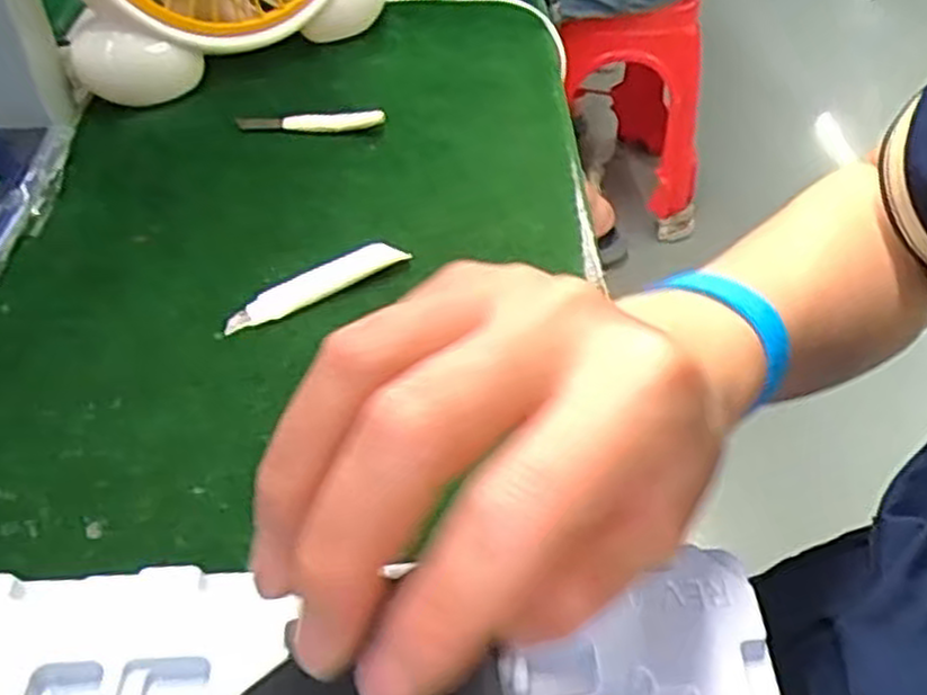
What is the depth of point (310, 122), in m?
0.514
